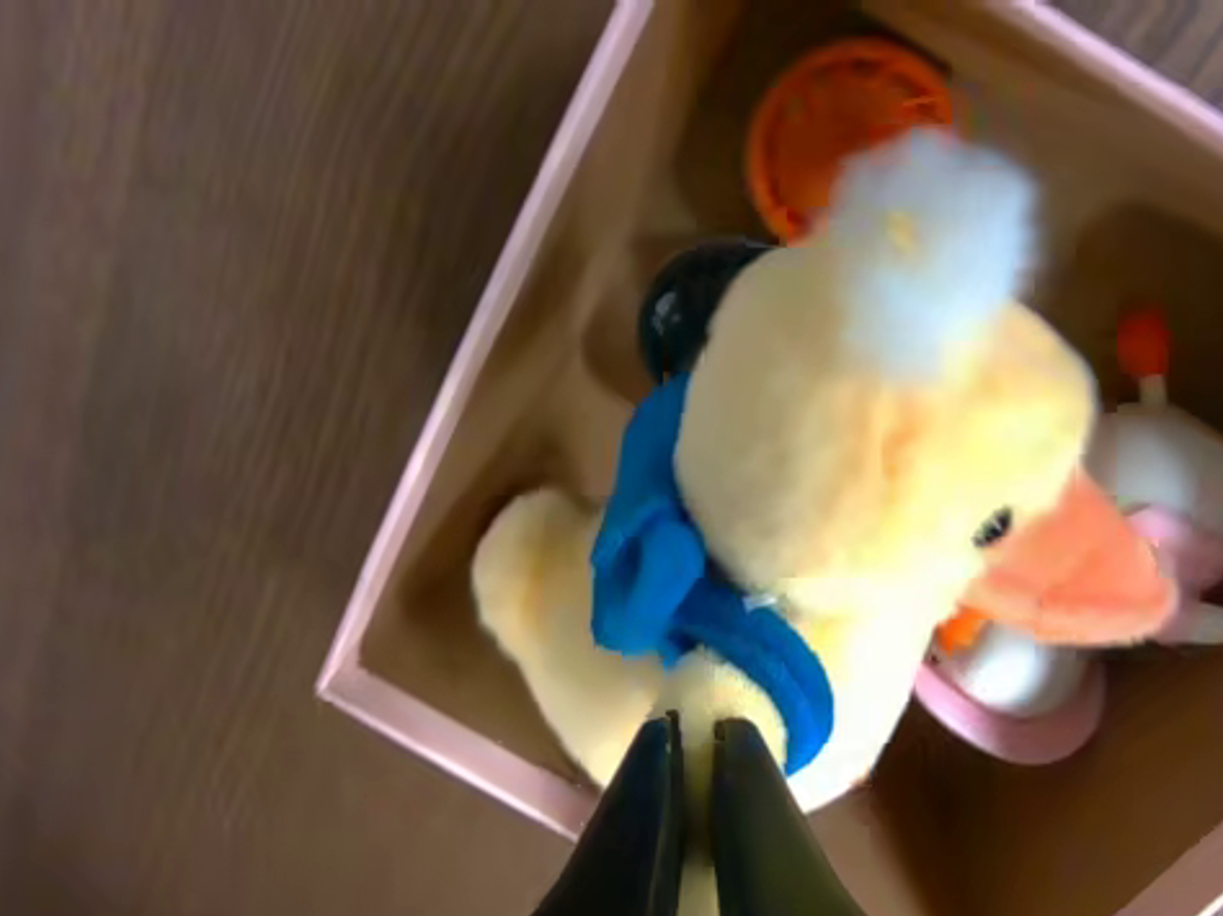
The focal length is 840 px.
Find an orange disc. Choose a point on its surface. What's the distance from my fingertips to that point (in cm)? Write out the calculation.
Where the fingertips would meet: at (699, 763), depth ≈ 9.5 cm
Orange disc: at (863, 91), depth ≈ 20.3 cm
Ahead = object depth − fingertip depth = 20.3 − 9.5 = 10.8 cm
Right of the fingertips ≈ 3.9 cm
Down from the fingertips ≈ -12.5 cm
Total distance = √(ahead² + right² + down²) = √(10.8² + 3.9² + (-12.5)²) = 17.0 cm
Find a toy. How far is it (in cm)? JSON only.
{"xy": [1004, 685], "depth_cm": 21.7}
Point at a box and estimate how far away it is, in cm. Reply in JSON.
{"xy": [1121, 837], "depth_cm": 19.9}
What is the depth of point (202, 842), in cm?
37.2
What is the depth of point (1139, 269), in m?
0.224
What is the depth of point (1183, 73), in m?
0.207
